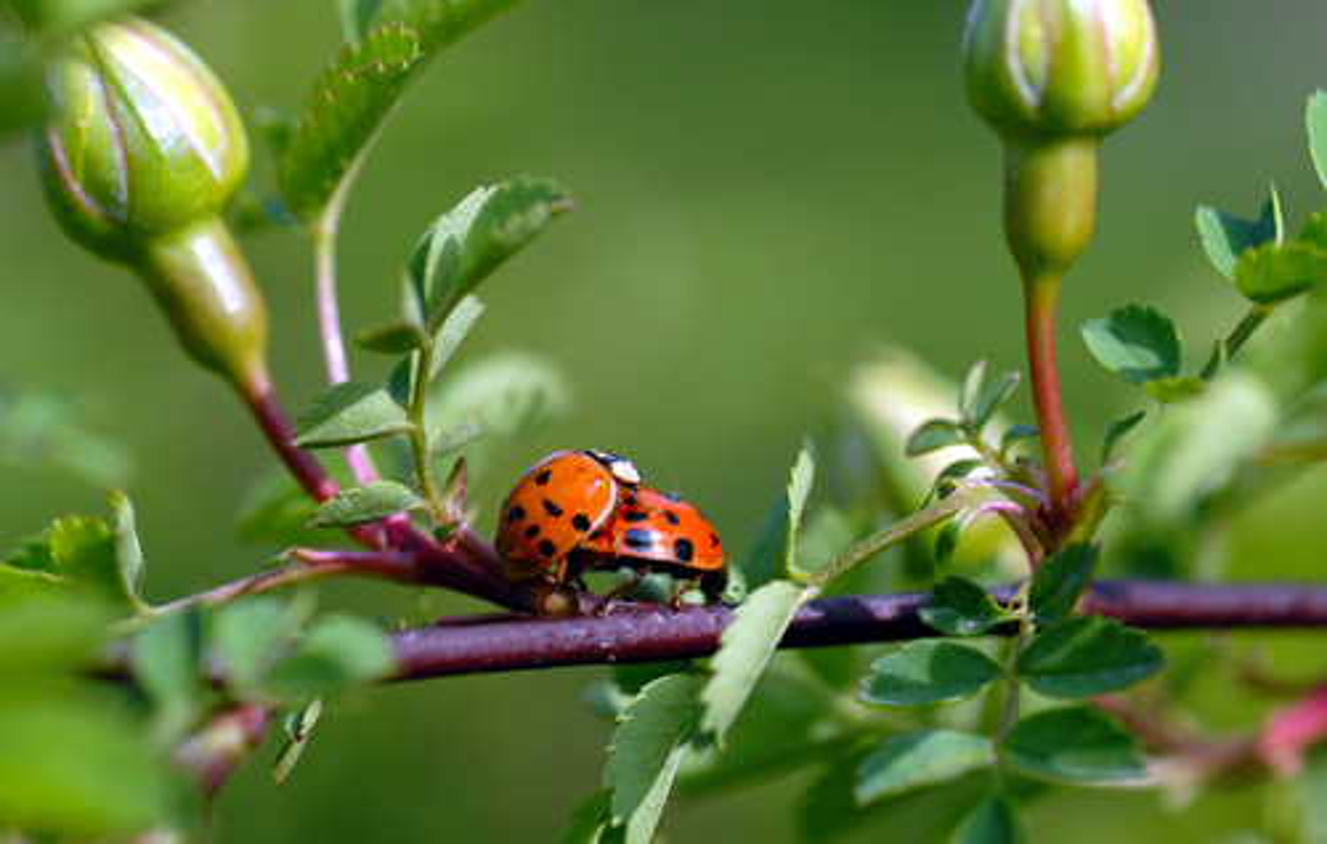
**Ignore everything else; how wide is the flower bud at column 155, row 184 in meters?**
0.008 m or so.

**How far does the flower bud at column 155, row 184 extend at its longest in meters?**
Somewhere around 0.016 m.

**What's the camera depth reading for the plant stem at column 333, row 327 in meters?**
Looks like 0.096 m.

